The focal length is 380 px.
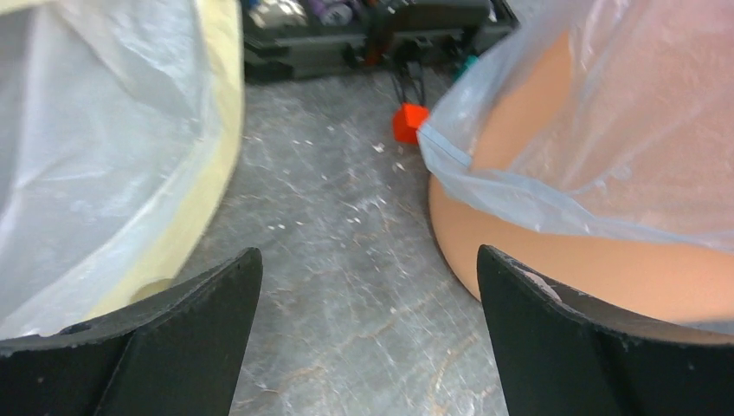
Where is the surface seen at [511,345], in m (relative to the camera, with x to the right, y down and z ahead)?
(0.042, 0.042, 0.114)

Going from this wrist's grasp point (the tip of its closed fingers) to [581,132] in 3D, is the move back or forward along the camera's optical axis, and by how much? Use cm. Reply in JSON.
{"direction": "forward", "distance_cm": 3.6}

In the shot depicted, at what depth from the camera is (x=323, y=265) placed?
0.27m

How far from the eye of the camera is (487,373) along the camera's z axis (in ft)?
0.98

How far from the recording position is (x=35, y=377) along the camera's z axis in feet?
0.16

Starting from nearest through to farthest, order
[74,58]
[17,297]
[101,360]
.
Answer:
[101,360]
[17,297]
[74,58]

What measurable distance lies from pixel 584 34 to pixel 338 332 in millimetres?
224

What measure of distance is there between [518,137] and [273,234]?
173mm

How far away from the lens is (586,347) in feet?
0.24

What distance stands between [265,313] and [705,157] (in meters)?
0.24

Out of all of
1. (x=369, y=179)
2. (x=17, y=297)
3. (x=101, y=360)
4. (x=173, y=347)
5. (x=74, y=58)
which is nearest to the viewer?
(x=101, y=360)

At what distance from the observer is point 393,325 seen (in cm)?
27.8

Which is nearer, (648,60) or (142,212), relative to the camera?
(648,60)

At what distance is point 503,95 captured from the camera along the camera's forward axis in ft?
0.75

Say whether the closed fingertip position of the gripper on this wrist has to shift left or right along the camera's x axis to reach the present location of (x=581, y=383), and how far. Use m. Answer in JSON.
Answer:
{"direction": "right", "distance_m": 0.045}

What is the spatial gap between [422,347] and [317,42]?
24.4 cm

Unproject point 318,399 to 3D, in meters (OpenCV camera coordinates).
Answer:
(-0.034, 0.121, 0.237)

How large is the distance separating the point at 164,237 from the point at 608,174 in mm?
246

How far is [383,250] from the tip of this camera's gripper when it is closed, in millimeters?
150

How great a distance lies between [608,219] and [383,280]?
0.16m

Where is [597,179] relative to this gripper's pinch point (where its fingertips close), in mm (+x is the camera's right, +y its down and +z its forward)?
(112, -33, 32)

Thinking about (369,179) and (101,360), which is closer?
(101,360)

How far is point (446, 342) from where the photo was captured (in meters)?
0.29

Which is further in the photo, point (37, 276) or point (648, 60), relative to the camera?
point (37, 276)

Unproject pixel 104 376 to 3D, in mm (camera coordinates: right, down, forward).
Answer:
(-45, 28, 62)

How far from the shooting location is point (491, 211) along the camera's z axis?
0.21 metres

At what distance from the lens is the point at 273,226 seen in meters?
0.27
